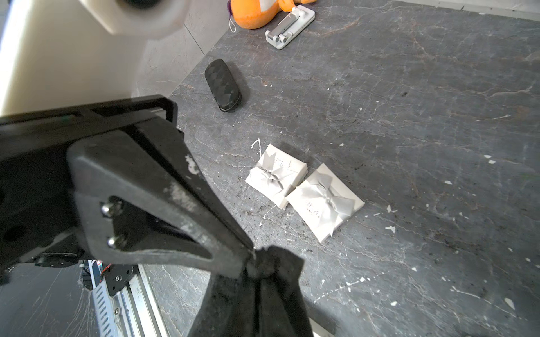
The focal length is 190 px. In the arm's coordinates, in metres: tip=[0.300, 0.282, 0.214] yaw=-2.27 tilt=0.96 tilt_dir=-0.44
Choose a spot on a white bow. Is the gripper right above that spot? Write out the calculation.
White bow: pixel (338, 205)
Spot straight below the gripper: (313, 270)
Error right in the image ≈ 0.044 m
Error up in the image ≈ 0.071 m
Image right, in the arm's axes = (cos(yaw), sin(yaw)) = (cos(-2.27), sin(-2.27)) = (-0.644, -0.765)
Image up, in the arm's axes = (-sin(yaw), cos(yaw)) = (0.765, -0.644)
Move = error right · image right + error up · image up = 0.044 · (-0.644, -0.765) + 0.071 · (0.765, -0.644) = (0.026, -0.079) m
Target = tip + move = (0.300, 0.282) + (0.026, -0.079) = (0.326, 0.203) m
Length of the move = √(0.026² + (-0.079)²) = 0.083 m
Lined up (within 0.02 m)? 0.083 ≥ 0.02, so no
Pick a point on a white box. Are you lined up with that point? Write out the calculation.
White box: pixel (312, 201)
Spot straight below the gripper: (313, 270)
Error right in the image ≈ 0.012 m
Error up in the image ≈ 0.079 m
Image right, in the arm's axes = (cos(yaw), sin(yaw)) = (cos(-2.27), sin(-2.27)) = (-0.644, -0.765)
Image up, in the arm's axes = (-sin(yaw), cos(yaw)) = (0.765, -0.644)
Move = error right · image right + error up · image up = 0.012 · (-0.644, -0.765) + 0.079 · (0.765, -0.644) = (0.053, -0.060) m
Target = tip + move = (0.300, 0.282) + (0.053, -0.060) = (0.353, 0.222) m
Length of the move = √(0.053² + (-0.060)²) = 0.080 m
Lined up (within 0.02 m)? 0.080 ≥ 0.02, so no
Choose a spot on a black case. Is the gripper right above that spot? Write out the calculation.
Black case: pixel (222, 83)
Spot straight below the gripper: (313, 270)
Error right in the image ≈ -0.153 m
Error up in the image ≈ 0.346 m
Image right, in the arm's axes = (cos(yaw), sin(yaw)) = (cos(-2.27), sin(-2.27)) = (-0.644, -0.765)
Image up, in the arm's axes = (-sin(yaw), cos(yaw)) = (0.765, -0.644)
Move = error right · image right + error up · image up = -0.153 · (-0.644, -0.765) + 0.346 · (0.765, -0.644) = (0.363, -0.106) m
Target = tip + move = (0.300, 0.282) + (0.363, -0.106) = (0.663, 0.176) m
Length of the move = √(0.363² + (-0.106)²) = 0.378 m
Lined up (within 0.02 m)? 0.378 ≥ 0.02, so no
